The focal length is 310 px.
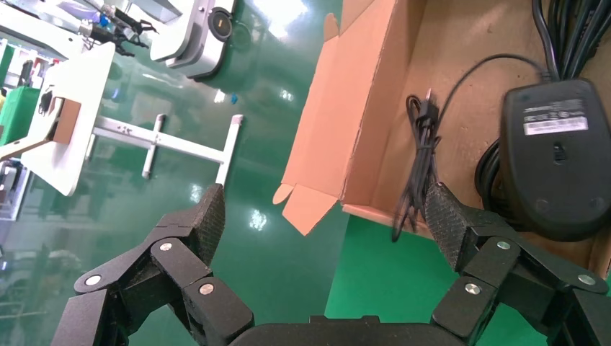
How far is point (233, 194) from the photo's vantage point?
1797mm

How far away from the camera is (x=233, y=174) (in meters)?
1.838

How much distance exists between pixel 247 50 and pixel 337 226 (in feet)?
4.269

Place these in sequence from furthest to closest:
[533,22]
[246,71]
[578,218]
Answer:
[246,71] → [533,22] → [578,218]

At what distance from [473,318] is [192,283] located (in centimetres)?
7.5

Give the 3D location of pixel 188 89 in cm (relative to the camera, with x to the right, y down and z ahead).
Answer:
(-90.5, -66.9, 240.0)

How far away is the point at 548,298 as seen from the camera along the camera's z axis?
9.6 centimetres

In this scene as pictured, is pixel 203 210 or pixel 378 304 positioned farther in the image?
pixel 378 304

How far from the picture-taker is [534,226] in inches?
8.05

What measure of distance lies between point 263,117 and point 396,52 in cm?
149.6

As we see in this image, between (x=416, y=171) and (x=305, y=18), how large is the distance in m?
1.675

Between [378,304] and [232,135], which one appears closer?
[378,304]

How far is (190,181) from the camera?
6.547ft

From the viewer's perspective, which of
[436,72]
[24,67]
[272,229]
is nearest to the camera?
[436,72]

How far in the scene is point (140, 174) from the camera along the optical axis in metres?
2.472

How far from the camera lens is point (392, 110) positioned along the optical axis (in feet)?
1.063

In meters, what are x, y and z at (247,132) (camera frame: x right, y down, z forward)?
(-0.343, -0.260, 1.828)

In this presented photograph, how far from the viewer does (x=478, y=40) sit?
29.2cm

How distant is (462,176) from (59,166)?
1.589 m

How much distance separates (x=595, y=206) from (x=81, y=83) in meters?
1.709

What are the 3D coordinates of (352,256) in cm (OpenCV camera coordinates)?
(5.0, 8.7, 33.9)

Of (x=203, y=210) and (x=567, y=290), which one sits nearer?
(x=567, y=290)

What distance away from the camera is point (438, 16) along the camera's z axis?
32.3 cm
